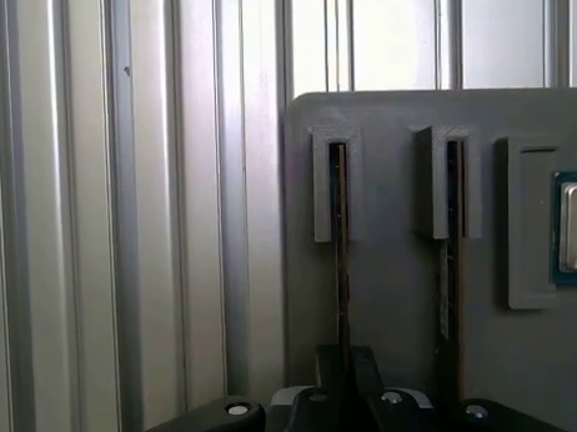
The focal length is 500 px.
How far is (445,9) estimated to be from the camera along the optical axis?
0.171 m

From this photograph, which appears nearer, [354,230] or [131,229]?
[354,230]

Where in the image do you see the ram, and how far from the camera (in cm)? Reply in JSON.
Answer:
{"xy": [341, 241], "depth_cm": 15.7}

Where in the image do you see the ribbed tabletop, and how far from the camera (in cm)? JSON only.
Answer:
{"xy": [98, 177], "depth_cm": 17.9}

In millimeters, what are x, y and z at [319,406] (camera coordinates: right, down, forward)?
(7, 44, 115)

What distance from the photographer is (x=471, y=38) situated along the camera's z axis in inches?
6.75

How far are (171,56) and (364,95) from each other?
70 millimetres

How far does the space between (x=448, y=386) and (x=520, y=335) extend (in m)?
0.031

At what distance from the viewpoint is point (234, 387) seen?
18.1 centimetres

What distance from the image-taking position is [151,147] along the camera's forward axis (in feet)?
0.582

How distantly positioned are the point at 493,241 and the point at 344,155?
0.061 metres

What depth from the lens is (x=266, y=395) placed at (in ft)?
0.593

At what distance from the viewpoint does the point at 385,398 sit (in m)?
0.120

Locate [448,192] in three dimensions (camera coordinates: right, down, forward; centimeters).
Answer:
(4.9, -0.7, 14.9)

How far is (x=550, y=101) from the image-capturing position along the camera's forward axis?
0.164m

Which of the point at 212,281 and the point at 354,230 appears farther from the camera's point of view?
the point at 212,281

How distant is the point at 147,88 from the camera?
176 millimetres

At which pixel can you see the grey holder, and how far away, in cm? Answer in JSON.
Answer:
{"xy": [396, 291], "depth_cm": 16.9}

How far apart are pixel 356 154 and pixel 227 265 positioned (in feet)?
0.202
